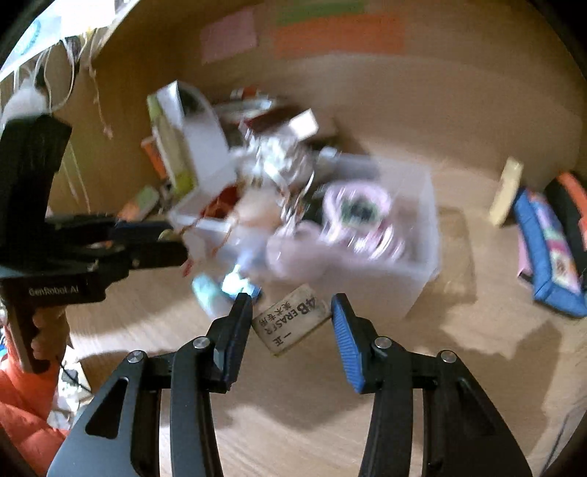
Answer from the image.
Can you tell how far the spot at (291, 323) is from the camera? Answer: 115 mm
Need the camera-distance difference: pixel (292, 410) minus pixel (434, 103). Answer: -82 mm
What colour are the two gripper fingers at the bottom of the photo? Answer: Black
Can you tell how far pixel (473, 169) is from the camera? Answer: 242 mm
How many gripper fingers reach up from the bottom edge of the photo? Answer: There are two gripper fingers.
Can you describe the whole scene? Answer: A black gripper reaches over a light wooden surface towards a clear container filled with assorted items. Something small and whitish is at the gripper's fingertips, and a black device is visible at the left edge. More objects, including something blue, lie on the right side.
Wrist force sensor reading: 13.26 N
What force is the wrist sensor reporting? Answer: 13.26 N
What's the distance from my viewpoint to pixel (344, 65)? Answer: 248 mm
